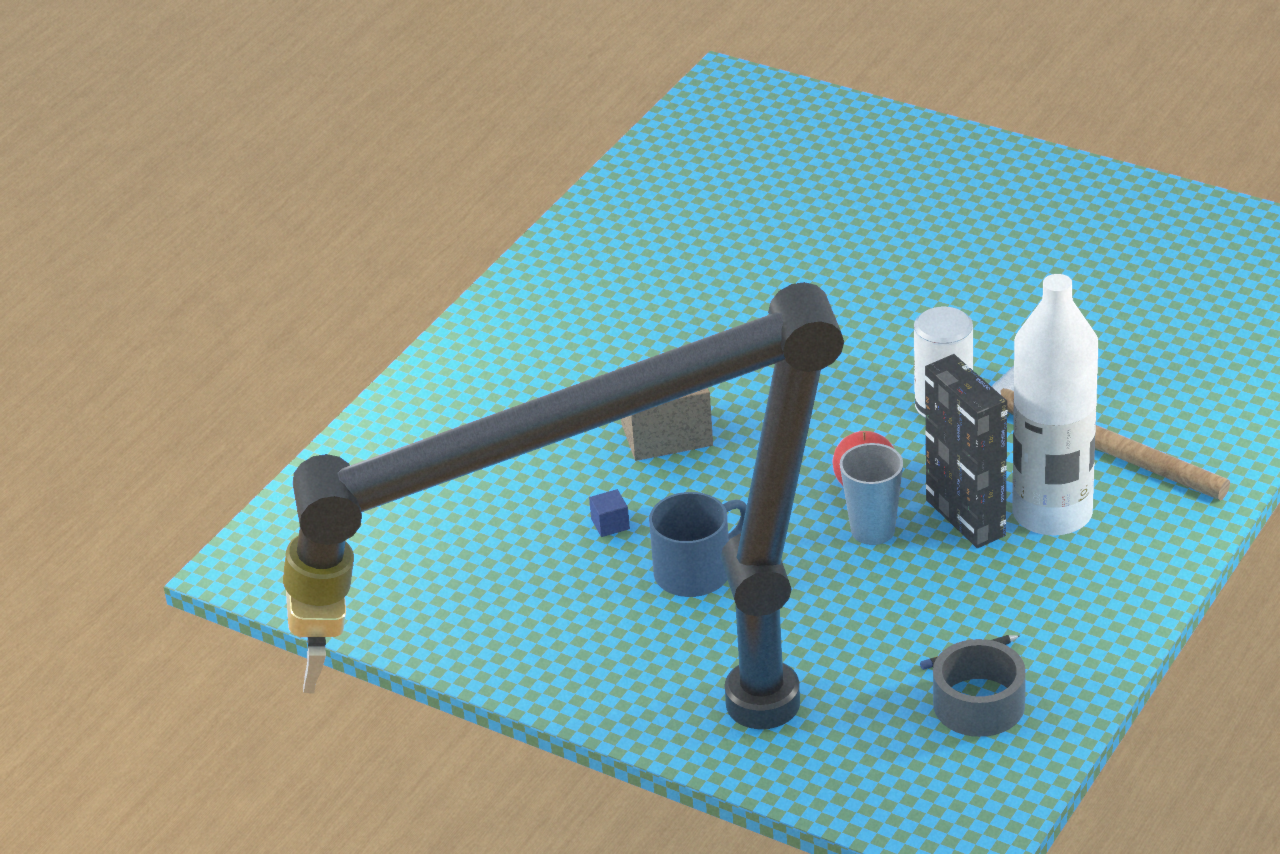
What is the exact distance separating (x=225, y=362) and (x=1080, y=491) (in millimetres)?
2224

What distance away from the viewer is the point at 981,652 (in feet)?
10.87

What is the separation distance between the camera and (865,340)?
12.451 feet

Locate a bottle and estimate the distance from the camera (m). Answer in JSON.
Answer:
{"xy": [1054, 414], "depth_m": 3.399}

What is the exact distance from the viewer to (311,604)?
307.1 centimetres

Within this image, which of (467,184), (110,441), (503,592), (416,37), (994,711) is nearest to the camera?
(994,711)

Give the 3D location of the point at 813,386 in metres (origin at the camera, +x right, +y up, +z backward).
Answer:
(0.165, 0.039, -3.053)

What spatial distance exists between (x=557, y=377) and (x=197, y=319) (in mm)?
1809

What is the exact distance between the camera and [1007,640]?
3.37 meters

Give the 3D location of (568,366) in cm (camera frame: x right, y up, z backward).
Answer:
(-8.4, 7.1, -379.3)

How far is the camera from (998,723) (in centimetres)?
326.5

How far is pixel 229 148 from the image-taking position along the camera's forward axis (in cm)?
585.9

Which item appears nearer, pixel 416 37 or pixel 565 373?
pixel 565 373

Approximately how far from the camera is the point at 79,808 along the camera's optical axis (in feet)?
15.00

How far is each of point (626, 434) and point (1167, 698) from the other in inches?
49.78

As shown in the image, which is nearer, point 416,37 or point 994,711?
point 994,711

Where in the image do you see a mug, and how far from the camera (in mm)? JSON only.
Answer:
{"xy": [691, 542], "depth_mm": 3416}

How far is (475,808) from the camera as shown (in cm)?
452.1

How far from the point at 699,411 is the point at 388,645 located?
0.46 meters
